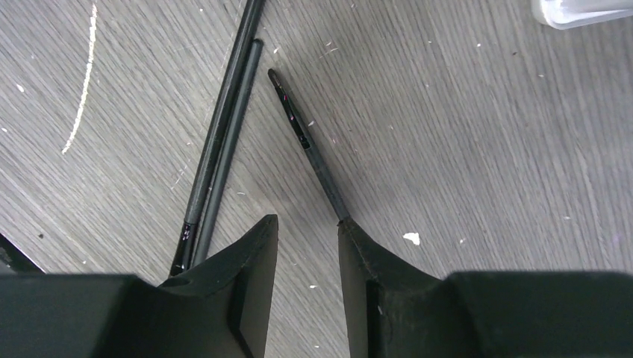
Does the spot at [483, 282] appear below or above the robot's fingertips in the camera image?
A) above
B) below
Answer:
B) below
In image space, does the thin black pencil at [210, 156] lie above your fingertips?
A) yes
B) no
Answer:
A) yes
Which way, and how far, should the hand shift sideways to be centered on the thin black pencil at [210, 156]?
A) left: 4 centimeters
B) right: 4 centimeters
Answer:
A) left: 4 centimeters
